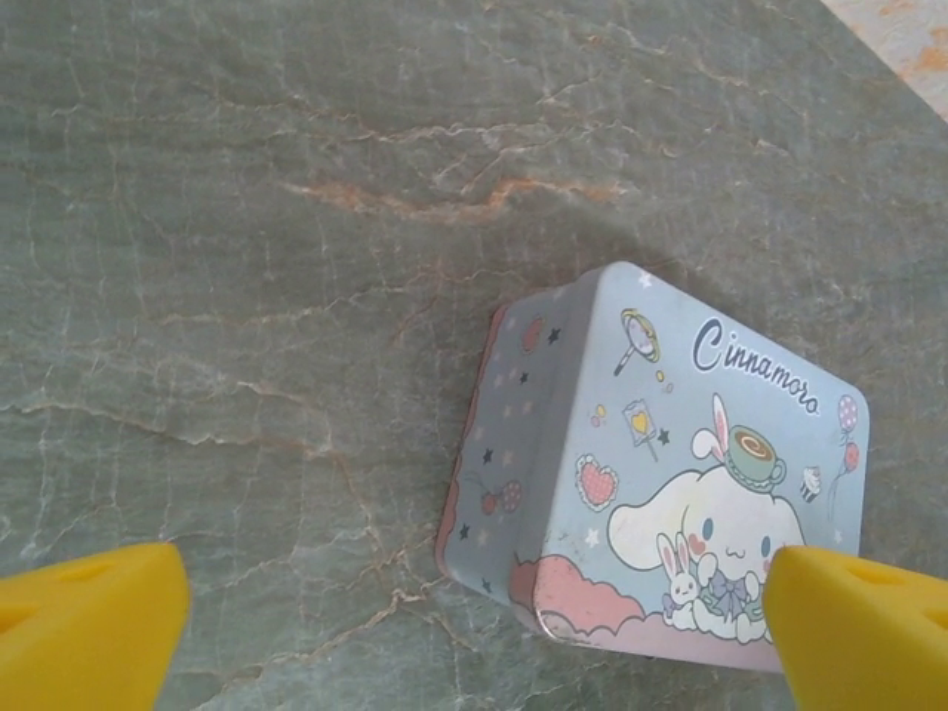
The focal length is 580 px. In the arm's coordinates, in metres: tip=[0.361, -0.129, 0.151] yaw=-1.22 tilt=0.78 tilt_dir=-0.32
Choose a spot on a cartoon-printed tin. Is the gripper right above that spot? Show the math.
Cartoon-printed tin: at (649, 445)
Going straight down, the gripper lands at: (276, 497)
Gap right in the image ≈ 0.109 m
Gap up in the image ≈ 0.018 m
Image right, in the arm's axes = (cos(yaw), sin(yaw)) = (cos(-1.22), sin(-1.22)) = (0.344, -0.939)
Image up, in the arm's axes = (-sin(yaw), cos(yaw)) = (0.939, 0.344)
Move = gap right × image right + gap up × image up = 0.109 × (0.344, -0.939) + 0.018 × (0.939, 0.344) = (0.054, -0.096) m
Target = tip + move = (0.361, -0.129) + (0.054, -0.096) = (0.415, -0.225) m
Distance to move = √(0.054² + (-0.096)²) = 0.110 m
Lined up (within 0.02 m)? 0.110 ≥ 0.02, so no
